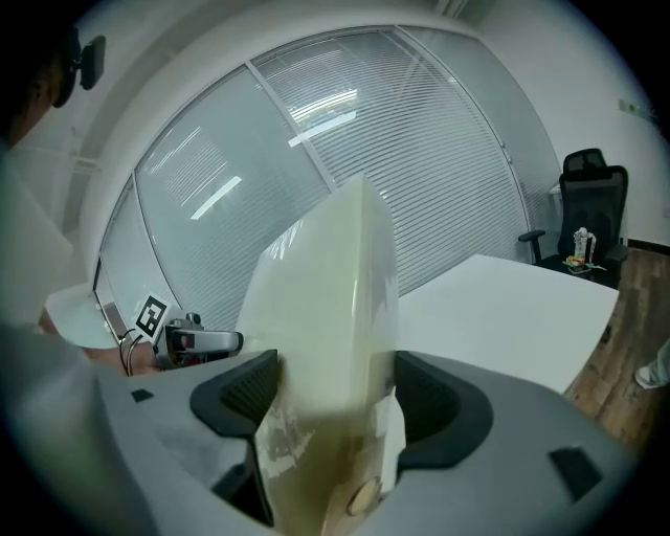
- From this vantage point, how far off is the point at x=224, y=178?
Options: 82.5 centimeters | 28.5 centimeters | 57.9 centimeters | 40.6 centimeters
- 57.9 centimeters
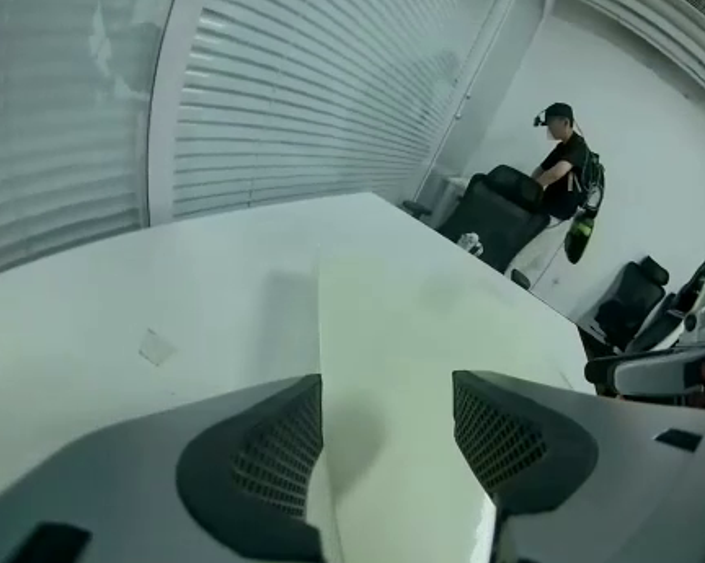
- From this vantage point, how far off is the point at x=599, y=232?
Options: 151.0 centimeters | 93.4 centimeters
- 151.0 centimeters
